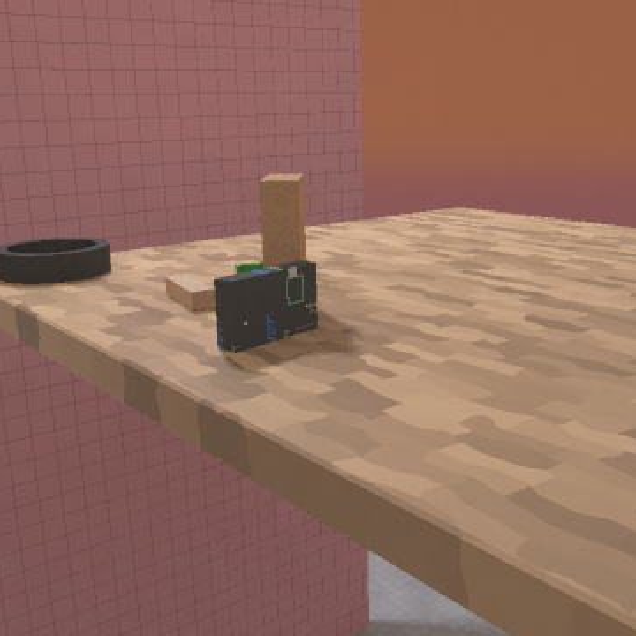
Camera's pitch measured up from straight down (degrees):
76°
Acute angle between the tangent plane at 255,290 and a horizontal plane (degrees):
90°
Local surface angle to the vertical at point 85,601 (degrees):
0°
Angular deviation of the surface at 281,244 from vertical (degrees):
0°
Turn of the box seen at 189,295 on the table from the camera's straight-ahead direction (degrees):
25°
